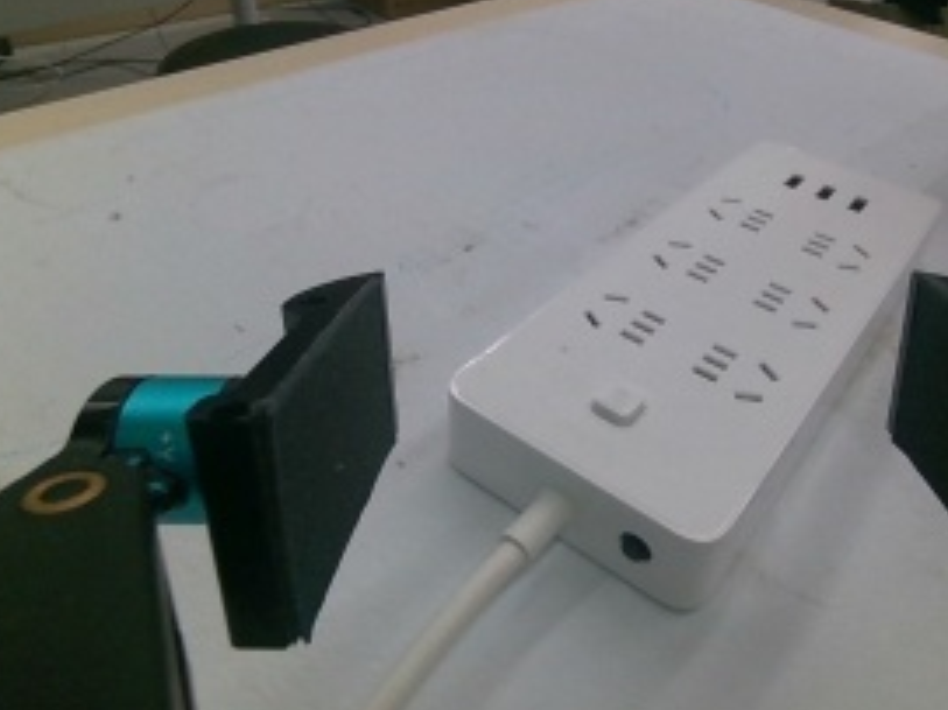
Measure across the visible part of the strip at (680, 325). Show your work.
Actual size ≈ 8.8 cm
Edges: (592, 268), (817, 416)
Size in pixels = √((817 - 592)² + (416 - 268)²) = 269 px
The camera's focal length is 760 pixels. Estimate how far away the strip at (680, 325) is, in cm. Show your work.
Depth = focal length · actual size / size in pixels = 760 · 8.8 / 269 = 24.9 cm
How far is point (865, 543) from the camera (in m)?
0.216
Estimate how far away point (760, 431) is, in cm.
20.6
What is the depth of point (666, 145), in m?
0.408
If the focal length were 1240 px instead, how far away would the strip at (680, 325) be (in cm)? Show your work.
Depth = focal length · actual size / size in pixels = 1240 · 8.8 / 269 = 40.6 cm
